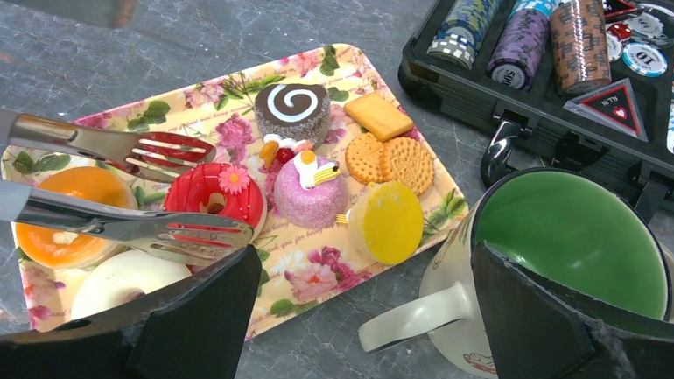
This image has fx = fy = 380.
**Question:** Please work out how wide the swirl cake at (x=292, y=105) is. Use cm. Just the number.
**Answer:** 5.5

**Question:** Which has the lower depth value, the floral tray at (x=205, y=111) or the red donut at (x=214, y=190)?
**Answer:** red donut

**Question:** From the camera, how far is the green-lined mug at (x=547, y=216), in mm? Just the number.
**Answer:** 235

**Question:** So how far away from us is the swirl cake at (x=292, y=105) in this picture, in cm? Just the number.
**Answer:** 29.0

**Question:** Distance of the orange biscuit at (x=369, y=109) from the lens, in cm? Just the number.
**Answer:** 32.1

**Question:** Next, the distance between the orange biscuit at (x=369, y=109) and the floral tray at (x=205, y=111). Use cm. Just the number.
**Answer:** 14.0

